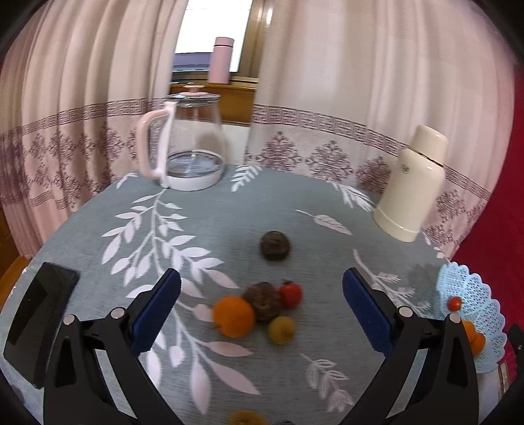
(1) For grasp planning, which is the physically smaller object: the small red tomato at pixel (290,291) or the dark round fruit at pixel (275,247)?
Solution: small red tomato
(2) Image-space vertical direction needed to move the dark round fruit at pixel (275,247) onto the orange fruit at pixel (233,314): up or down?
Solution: down
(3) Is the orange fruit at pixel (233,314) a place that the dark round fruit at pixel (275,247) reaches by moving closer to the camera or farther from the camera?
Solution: closer
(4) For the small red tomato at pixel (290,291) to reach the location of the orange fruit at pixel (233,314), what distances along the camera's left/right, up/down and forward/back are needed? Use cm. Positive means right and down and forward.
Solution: (-5.4, 0.6, -4.1)
